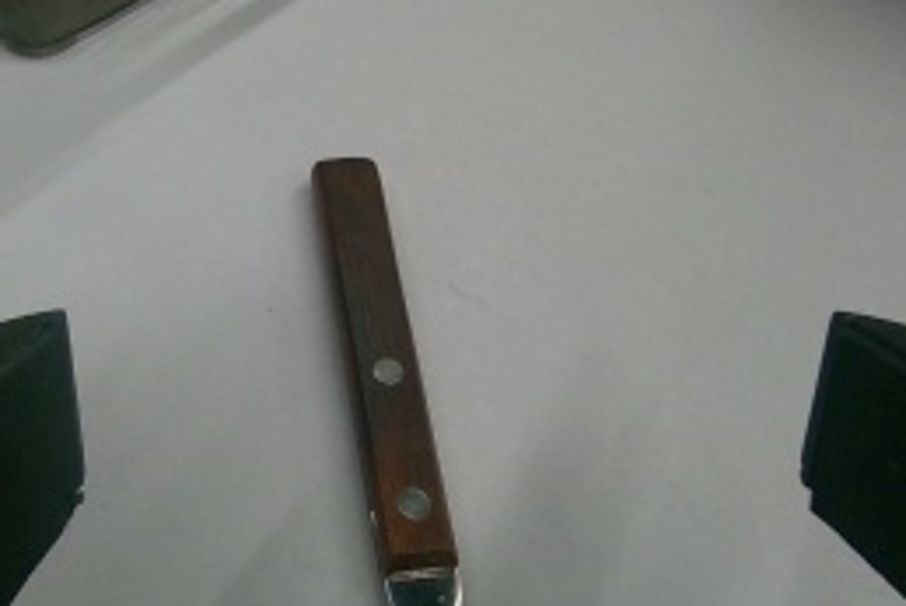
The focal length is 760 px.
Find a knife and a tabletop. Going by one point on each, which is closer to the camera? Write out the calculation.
Knife: pixel (383, 394), depth ≈ 14.3 cm
Tabletop: pixel (711, 183), depth ≈ 20.8 cm
Compare the depths: 14.3 < 20.8
Answer: knife
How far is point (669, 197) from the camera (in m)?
0.20
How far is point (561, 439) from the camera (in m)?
0.15
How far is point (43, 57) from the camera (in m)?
0.21
